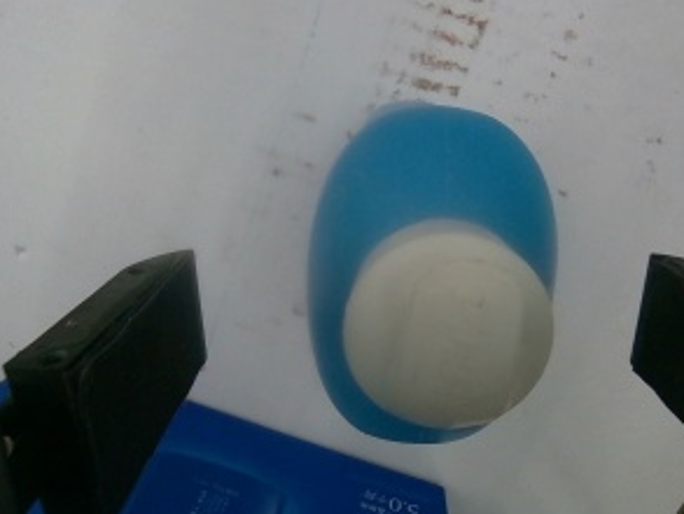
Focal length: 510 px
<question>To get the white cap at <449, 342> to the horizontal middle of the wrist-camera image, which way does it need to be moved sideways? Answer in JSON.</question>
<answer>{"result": "left"}</answer>
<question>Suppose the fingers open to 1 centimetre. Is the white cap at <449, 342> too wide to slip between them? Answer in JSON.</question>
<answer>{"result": true}</answer>
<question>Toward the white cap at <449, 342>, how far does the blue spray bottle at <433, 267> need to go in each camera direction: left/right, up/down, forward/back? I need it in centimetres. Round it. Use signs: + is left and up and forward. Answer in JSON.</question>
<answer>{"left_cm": 0, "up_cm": -1, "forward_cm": 0}</answer>
